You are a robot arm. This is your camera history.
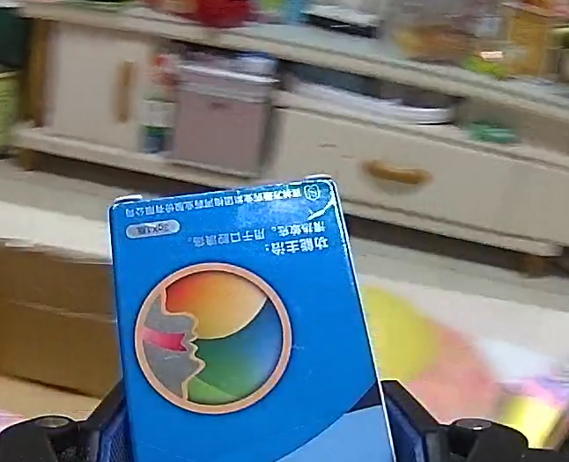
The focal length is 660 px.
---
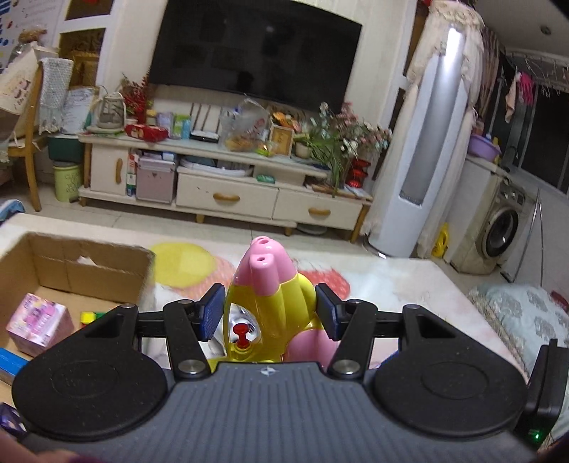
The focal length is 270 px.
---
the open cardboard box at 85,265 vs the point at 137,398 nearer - the point at 137,398
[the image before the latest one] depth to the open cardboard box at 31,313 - 33 cm
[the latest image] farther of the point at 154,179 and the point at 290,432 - the point at 154,179
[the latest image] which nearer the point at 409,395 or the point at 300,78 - the point at 409,395
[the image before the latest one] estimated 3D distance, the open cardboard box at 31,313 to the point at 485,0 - 118 cm
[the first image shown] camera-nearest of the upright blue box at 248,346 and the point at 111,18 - the upright blue box at 248,346
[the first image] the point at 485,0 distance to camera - 125 cm
